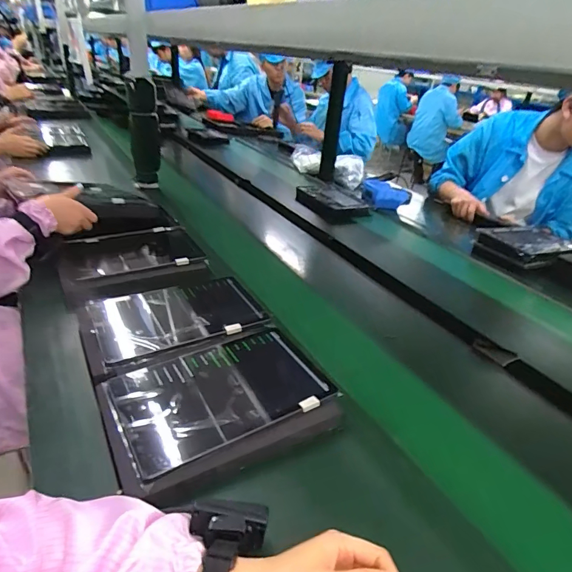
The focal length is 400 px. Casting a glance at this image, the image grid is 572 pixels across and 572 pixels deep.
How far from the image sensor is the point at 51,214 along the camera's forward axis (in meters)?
0.756

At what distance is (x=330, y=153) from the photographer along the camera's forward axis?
5.434 feet

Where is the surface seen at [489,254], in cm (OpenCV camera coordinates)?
(56.3, -8.5, 111.3)

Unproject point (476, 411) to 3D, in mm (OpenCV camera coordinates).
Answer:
(311, 206, 636)

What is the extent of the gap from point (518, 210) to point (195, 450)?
1.591m

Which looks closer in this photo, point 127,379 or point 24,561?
point 24,561

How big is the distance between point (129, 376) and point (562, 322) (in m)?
0.932

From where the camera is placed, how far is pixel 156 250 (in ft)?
3.289

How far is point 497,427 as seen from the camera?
608mm

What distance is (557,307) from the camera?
926 mm

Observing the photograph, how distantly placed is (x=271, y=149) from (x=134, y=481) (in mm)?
2129

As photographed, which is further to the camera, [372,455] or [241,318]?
[241,318]

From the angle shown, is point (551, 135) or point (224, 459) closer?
point (224, 459)

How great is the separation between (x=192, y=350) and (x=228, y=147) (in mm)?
1876

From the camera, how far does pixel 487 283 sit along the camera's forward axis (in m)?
1.071

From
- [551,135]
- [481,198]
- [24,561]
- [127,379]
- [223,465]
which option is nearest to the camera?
[24,561]

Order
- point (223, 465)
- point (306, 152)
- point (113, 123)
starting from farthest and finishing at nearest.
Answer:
point (113, 123) > point (306, 152) > point (223, 465)

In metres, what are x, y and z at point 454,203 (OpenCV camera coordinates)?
(0.601, -0.291, 1.453)

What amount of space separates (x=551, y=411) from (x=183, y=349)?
0.567 metres

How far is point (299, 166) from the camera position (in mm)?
1823

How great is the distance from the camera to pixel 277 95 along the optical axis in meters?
2.598

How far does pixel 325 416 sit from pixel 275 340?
153 millimetres

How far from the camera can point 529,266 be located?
1.038 m
